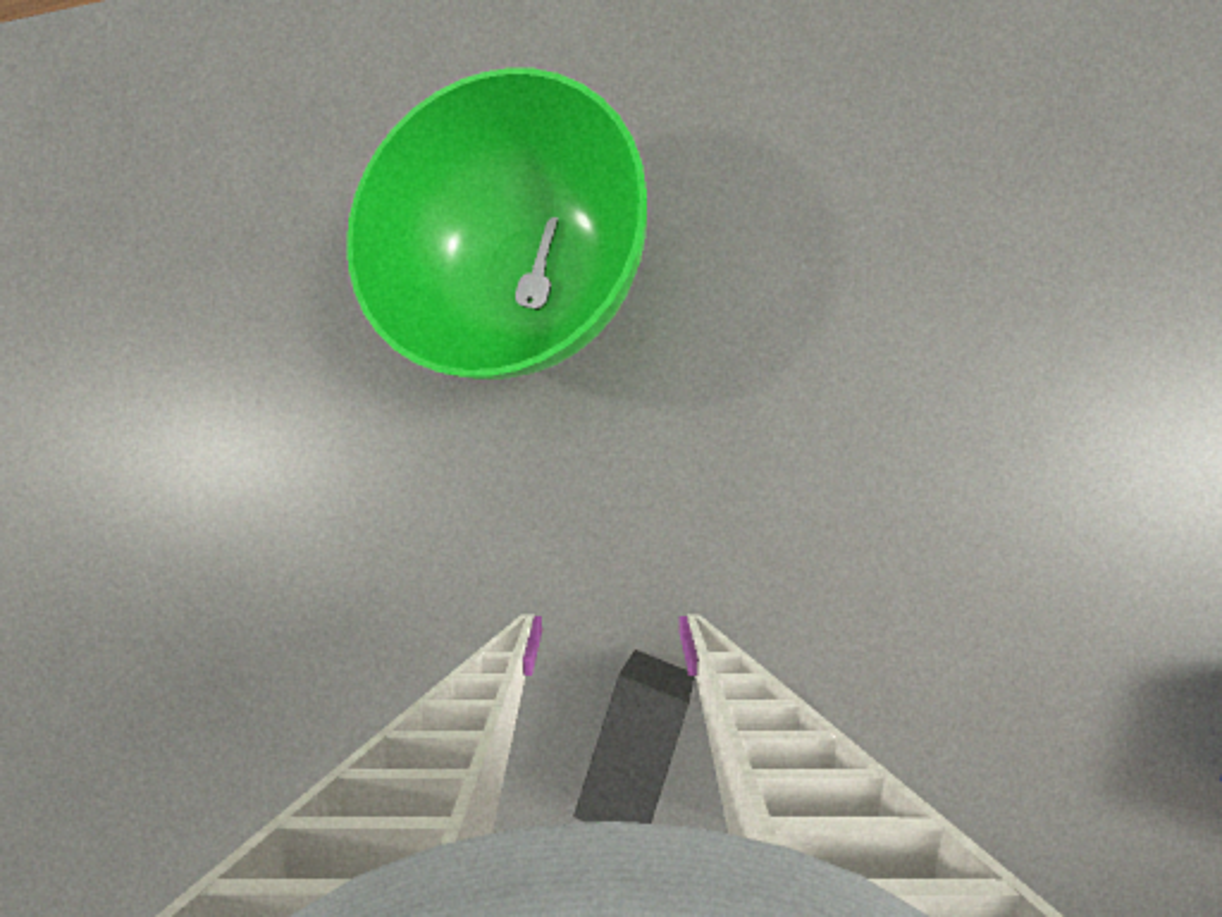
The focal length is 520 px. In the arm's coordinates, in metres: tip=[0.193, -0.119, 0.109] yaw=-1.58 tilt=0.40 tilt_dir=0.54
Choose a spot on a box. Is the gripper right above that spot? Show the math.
Box: pixel (636, 741)
Where the gripper would land: (668, 567)
Gap right in the picture ≈ -0.009 m
Gap up in the picture ≈ -0.068 m
Picture right, in the arm's axes = (cos(yaw), sin(yaw)) = (cos(-1.58), sin(-1.58)) = (-0.009, -1.000)
Picture up, in the arm's axes = (-sin(yaw), cos(yaw)) = (1.000, -0.009)
Move = gap right * picture right + gap up * picture up = -0.009 * (-0.009, -1.000) + (-0.068) * (1.000, -0.009) = (-0.068, 0.010) m
Target = tip + move = (0.193, -0.119) + (-0.068, 0.010) = (0.125, -0.109) m
Distance to move = sqrt((-0.068)^2 + 0.010^2) = 0.069 m
Lined up (within 0.02 m)? 0.069 >= 0.02, so no
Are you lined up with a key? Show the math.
Key: pixel (538, 280)
Where the gripper would land: (668, 567)
Gap right in the picture ≈ -0.068 m
Gap up in the picture ≈ 0.153 m
Picture right, in the arm's axes = (cos(yaw), sin(yaw)) = (cos(-1.58), sin(-1.58)) = (-0.009, -1.000)
Picture up, in the arm's axes = (-sin(yaw), cos(yaw)) = (1.000, -0.009)
Move = gap right * picture right + gap up * picture up = -0.068 * (-0.009, -1.000) + 0.153 * (1.000, -0.009) = (0.154, 0.067) m
Target = tip + move = (0.193, -0.119) + (0.154, 0.067) = (0.347, -0.052) m
Distance to move = sqrt(0.154^2 + 0.067^2) = 0.168 m
Lined up (within 0.02 m)? 0.168 >= 0.02, so no
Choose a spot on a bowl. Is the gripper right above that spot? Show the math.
Bowl: pixel (490, 218)
Where the gripper would land: (668, 567)
Gap right in the picture ≈ -0.098 m
Gap up in the picture ≈ 0.192 m
Picture right, in the arm's axes = (cos(yaw), sin(yaw)) = (cos(-1.58), sin(-1.58)) = (-0.009, -1.000)
Picture up, in the arm's axes = (-sin(yaw), cos(yaw)) = (1.000, -0.009)
Move = gap right * picture right + gap up * picture up = -0.098 * (-0.009, -1.000) + 0.192 * (1.000, -0.009) = (0.193, 0.096) m
Target = tip + move = (0.193, -0.119) + (0.193, 0.096) = (0.386, -0.023) m
Distance to move = sqrt(0.193^2 + 0.096^2) = 0.216 m
Lined up (within 0.02 m)? 0.216 >= 0.02, so no
